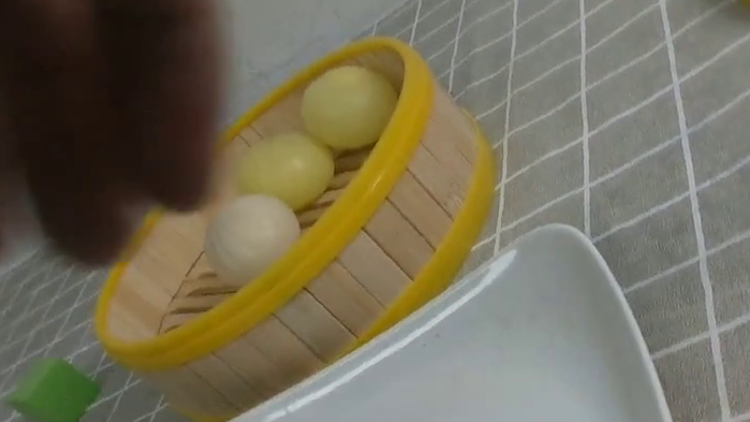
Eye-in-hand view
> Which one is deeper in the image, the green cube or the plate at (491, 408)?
The green cube
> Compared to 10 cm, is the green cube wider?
Nope
